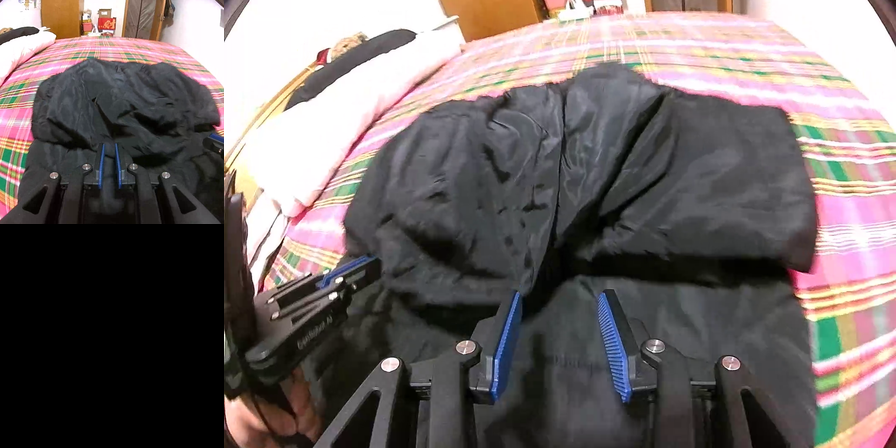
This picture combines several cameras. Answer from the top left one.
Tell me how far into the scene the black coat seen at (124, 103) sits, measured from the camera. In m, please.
0.132 m.
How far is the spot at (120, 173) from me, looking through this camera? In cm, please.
6.6 cm.
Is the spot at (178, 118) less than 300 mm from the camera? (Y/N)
Y.
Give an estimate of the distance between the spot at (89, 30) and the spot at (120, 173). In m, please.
2.480 m.
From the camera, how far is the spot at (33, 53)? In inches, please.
20.9 in.
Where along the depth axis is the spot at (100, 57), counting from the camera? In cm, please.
45.5 cm.
